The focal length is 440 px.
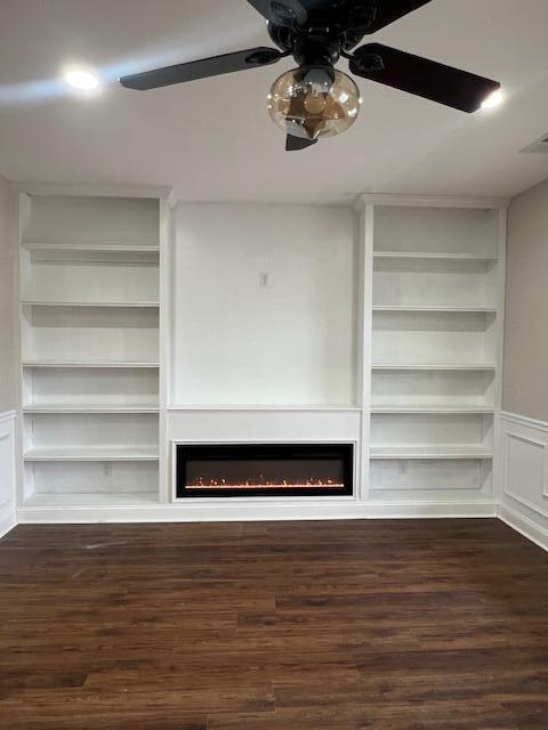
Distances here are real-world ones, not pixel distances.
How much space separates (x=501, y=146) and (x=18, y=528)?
4.15 meters

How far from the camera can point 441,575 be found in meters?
2.70

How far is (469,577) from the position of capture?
2682 millimetres

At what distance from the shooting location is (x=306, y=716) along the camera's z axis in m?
1.69

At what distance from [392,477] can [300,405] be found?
101 cm

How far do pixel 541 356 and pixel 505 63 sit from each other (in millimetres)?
1977

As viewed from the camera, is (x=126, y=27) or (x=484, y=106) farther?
(x=484, y=106)

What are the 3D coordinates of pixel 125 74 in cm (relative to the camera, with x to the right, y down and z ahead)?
(-65, -127, 194)

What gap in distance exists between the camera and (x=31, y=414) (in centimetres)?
352

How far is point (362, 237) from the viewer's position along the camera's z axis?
3.56m

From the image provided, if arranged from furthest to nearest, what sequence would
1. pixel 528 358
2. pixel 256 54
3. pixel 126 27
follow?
pixel 528 358 → pixel 126 27 → pixel 256 54

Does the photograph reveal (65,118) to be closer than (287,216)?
Yes

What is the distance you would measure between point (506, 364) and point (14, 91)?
3639mm

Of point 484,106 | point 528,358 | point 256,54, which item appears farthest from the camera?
point 528,358

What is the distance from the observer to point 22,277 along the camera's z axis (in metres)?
3.37

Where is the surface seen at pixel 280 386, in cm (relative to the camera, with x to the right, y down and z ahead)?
(5, 18, 379)

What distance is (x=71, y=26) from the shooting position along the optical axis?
1.65 meters

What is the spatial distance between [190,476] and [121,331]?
4.28 ft

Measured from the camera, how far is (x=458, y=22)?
1.62 meters

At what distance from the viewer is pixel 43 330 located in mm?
3562

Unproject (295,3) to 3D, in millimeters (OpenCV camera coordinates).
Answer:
(51, -879, 1075)

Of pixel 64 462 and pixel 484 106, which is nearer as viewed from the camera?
pixel 484 106

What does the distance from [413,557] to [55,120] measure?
3.35 m
